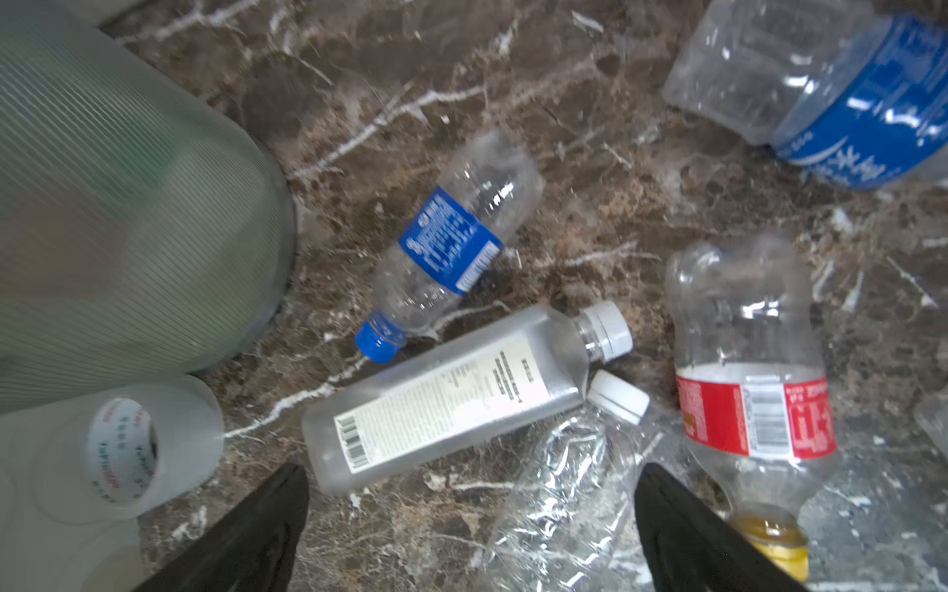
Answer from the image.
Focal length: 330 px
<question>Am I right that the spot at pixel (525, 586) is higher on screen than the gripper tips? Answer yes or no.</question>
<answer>no</answer>
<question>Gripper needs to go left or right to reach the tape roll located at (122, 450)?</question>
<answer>left</answer>
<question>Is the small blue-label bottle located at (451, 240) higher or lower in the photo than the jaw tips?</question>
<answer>higher</answer>
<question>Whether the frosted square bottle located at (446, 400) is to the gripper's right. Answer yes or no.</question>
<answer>no</answer>
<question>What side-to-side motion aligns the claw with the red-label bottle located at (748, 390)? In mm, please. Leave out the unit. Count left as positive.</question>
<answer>-131</answer>
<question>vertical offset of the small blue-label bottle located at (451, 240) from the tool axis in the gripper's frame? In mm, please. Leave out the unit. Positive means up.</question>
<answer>29</answer>
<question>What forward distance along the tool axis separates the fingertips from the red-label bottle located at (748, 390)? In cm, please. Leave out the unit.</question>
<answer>5.6</answer>
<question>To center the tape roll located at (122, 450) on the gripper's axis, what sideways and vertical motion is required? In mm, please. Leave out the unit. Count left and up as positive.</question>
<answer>[290, -145]</answer>
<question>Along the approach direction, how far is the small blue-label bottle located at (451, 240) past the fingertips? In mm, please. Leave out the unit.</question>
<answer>124</answer>
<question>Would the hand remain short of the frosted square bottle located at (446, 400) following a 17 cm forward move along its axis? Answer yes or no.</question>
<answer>no</answer>
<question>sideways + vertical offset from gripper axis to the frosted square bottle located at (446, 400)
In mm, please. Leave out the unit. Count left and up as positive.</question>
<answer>[12, -44]</answer>
